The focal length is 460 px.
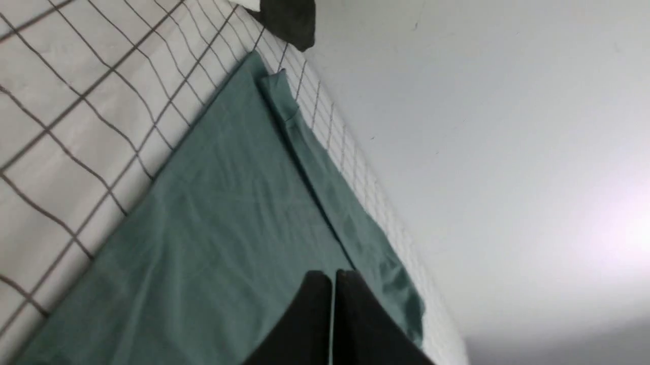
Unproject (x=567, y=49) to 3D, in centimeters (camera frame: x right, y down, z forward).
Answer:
(37.6, -21.7, 72.1)

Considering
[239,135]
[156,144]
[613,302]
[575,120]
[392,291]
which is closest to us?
[156,144]

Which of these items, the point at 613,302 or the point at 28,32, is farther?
the point at 613,302

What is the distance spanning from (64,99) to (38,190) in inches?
2.53

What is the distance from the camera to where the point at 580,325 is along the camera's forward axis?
1111mm

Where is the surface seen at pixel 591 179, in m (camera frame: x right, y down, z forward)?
(0.492, -0.016, 0.860)

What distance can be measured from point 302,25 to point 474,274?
2.265 ft

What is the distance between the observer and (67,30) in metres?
0.289

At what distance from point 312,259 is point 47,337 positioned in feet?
1.029

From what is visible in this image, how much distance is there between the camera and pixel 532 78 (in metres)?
0.753

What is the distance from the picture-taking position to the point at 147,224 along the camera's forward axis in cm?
29.0

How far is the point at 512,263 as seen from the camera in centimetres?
100.5

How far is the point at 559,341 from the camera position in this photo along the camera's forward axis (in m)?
1.156

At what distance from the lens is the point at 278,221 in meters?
0.457

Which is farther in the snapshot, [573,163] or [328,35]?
[573,163]

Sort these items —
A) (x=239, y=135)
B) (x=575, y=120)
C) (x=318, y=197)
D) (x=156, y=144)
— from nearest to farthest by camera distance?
1. (x=156, y=144)
2. (x=239, y=135)
3. (x=318, y=197)
4. (x=575, y=120)

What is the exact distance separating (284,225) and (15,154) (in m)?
0.272

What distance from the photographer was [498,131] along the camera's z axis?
0.814 metres

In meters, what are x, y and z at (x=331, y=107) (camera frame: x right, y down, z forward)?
(0.007, -0.141, 0.799)

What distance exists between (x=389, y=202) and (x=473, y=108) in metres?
0.248

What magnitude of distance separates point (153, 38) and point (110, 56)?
0.062 m

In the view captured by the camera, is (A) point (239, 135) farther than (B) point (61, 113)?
Yes

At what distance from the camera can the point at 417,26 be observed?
2.339 ft
